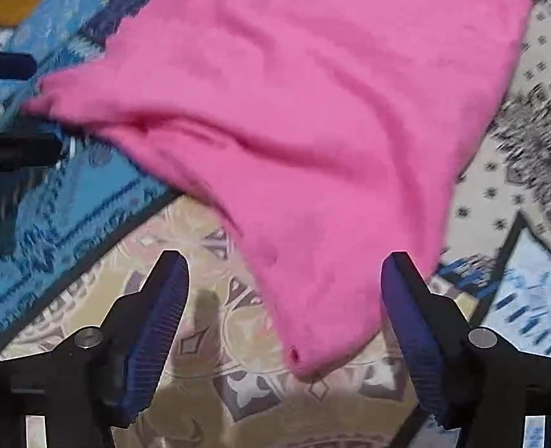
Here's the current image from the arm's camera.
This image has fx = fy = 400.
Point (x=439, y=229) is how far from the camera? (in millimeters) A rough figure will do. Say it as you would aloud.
one hundred sixty-five millimetres
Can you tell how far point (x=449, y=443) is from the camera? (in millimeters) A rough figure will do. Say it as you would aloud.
one hundred twenty-seven millimetres
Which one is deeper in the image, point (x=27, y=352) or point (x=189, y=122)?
point (x=189, y=122)
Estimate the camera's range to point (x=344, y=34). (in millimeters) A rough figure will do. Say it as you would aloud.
two hundred twenty-three millimetres
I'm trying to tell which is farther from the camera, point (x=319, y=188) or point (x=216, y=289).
point (x=319, y=188)
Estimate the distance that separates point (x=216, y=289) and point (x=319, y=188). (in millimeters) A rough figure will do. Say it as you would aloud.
sixty-five millimetres
